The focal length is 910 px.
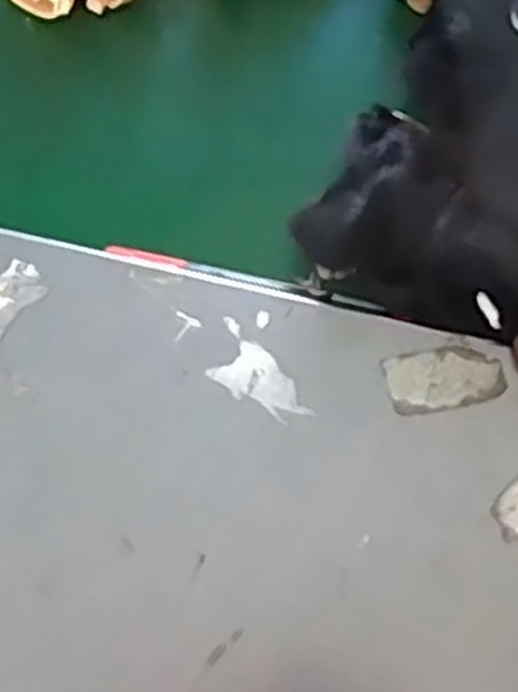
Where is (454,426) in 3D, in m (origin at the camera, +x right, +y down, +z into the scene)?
(0.081, 0.034, 0.370)

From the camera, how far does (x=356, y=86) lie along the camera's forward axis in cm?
47.1

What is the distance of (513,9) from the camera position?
0.410 meters

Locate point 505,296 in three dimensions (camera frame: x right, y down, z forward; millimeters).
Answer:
(104, -20, 380)

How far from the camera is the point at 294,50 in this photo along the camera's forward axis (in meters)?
0.482

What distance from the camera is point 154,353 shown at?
38.3 centimetres

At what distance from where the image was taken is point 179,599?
13.76 inches

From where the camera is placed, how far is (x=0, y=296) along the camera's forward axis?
40.0 cm

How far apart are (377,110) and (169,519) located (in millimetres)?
209

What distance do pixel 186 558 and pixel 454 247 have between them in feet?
0.553

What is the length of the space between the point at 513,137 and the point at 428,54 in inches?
2.15

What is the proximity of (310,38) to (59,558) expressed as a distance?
0.293 m

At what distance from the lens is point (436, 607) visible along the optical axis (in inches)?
13.51

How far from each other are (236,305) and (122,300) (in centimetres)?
4.9

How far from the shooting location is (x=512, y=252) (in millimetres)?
382

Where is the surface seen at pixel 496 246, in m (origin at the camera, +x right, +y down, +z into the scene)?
(0.100, -0.041, 0.382)

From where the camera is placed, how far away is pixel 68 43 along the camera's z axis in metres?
0.480
